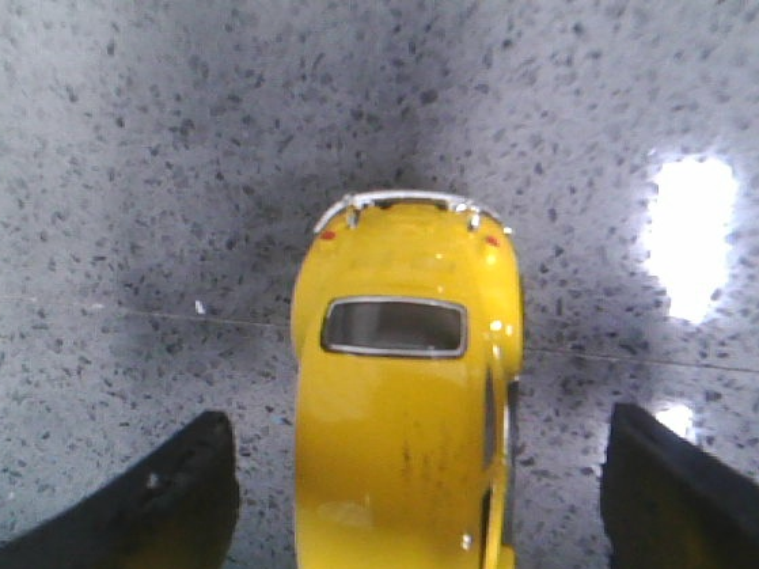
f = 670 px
Turn the picture a quarter turn counterclockwise: would the yellow beetle be above or below the bright glare strip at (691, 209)? Return JSON.
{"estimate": "below"}

Pushing the bright glare strip leftward: does that bring it nearer the image centre? Return JSON.
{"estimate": "yes"}

Printing this photo line by line beginning at the top, would the bright glare strip start printing earlier than the yellow beetle? Return JSON.
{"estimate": "yes"}

